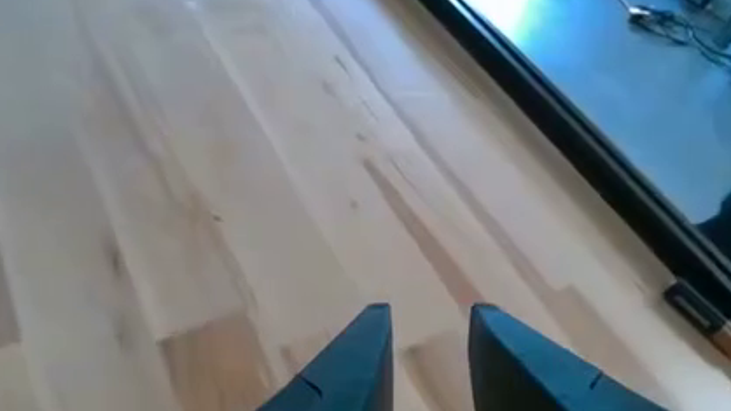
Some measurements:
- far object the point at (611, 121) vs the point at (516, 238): the point at (611, 121)
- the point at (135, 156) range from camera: 28.9 cm
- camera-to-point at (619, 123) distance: 205.0 cm
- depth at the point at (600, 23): 255.3 cm
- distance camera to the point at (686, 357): 28.6 cm
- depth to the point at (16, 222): 24.8 cm
